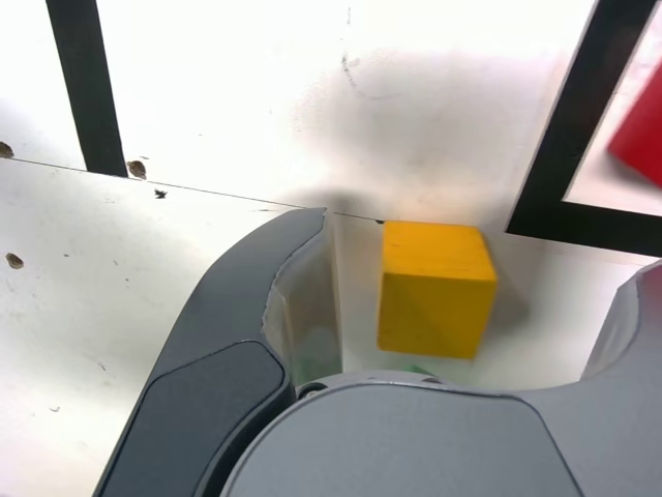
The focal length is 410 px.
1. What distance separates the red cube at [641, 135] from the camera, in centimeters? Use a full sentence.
The distance from the camera to the red cube at [641, 135] is 14.4 cm.
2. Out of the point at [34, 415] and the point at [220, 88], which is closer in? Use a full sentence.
In the depth comparison of the point at [34, 415] and the point at [220, 88], the closer one is the point at [220, 88].
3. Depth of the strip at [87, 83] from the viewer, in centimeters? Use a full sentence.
The distance from the camera to the strip at [87, 83] is 16.2 cm.
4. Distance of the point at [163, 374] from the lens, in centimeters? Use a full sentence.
The range from the camera to the point at [163, 374] is 7.1 cm.
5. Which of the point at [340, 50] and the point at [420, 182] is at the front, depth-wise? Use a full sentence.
The nearer to the camera, of the point at [340, 50] and the point at [420, 182], is the point at [340, 50].
